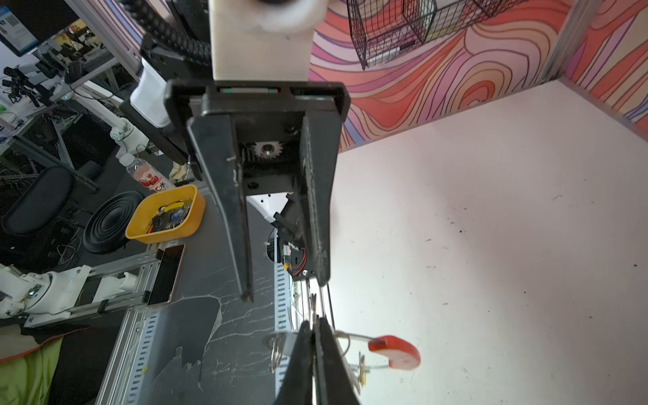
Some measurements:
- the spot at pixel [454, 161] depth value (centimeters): 58
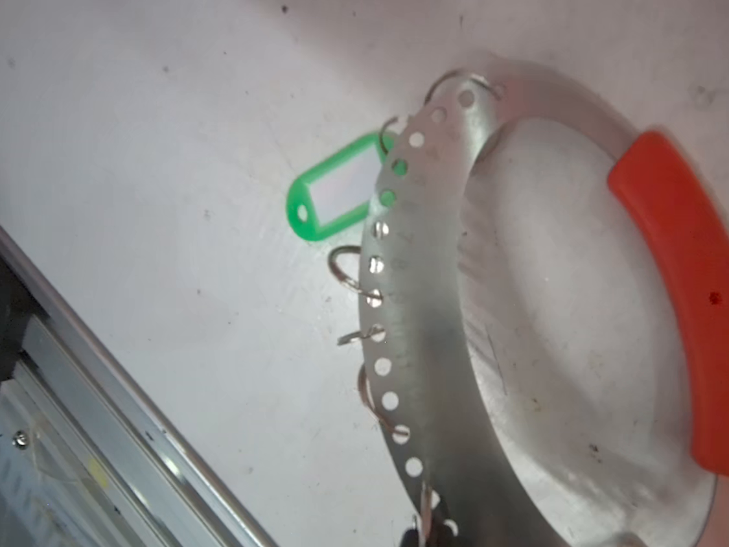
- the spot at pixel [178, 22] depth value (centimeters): 18
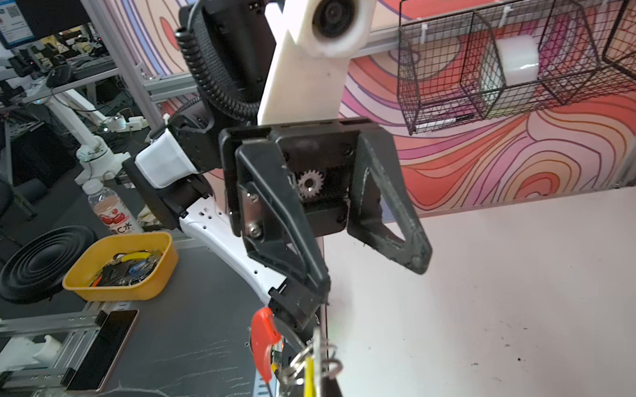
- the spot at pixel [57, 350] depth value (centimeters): 60
